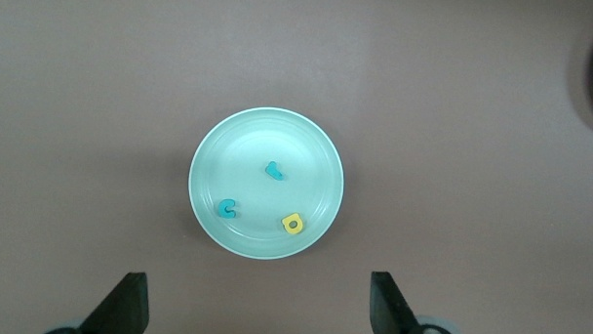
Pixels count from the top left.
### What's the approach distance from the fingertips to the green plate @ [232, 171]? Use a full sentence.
Ignoring sideways offset, the green plate @ [232, 171] is ahead of the fingertips along the tool axis by 33.8 centimetres.

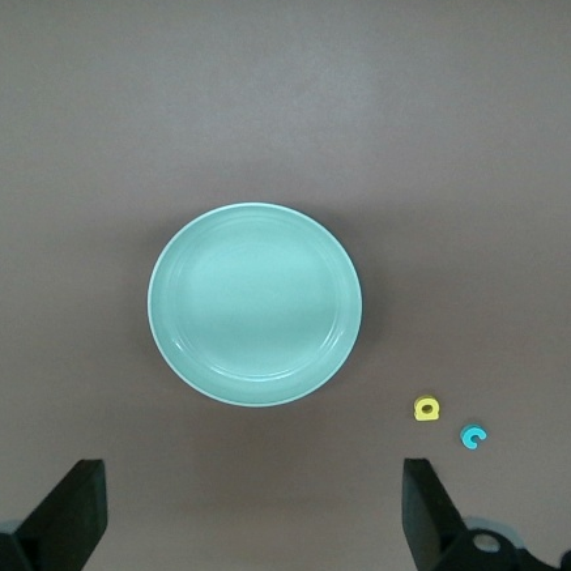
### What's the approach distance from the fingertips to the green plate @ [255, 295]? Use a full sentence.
Ignoring sideways offset, the green plate @ [255, 295] is ahead of the fingertips along the tool axis by 32.9 centimetres.

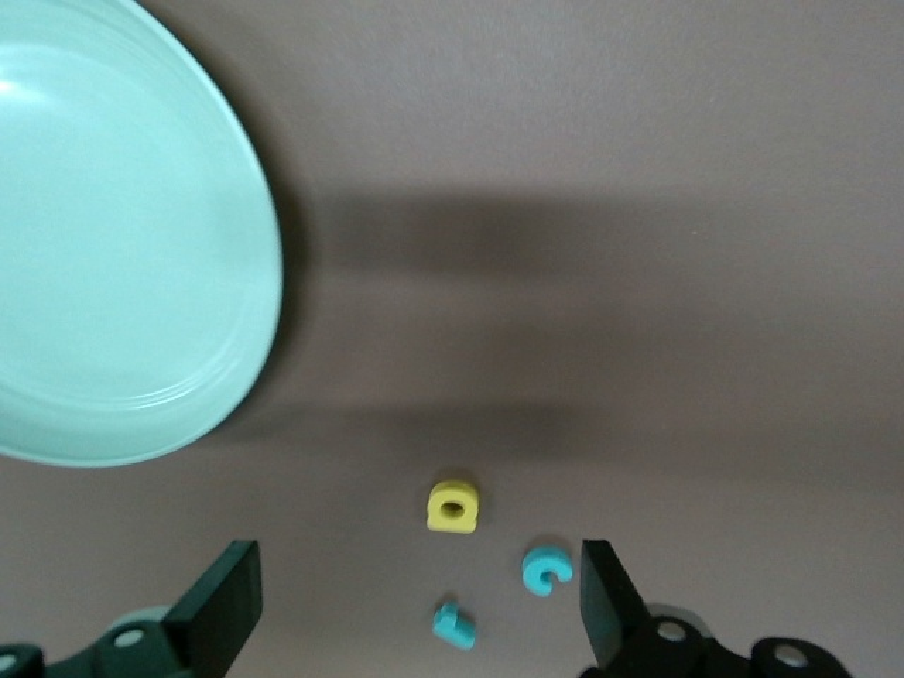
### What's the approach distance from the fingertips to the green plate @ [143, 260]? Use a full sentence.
Ignoring sideways offset, the green plate @ [143, 260] is ahead of the fingertips along the tool axis by 7.2 centimetres.

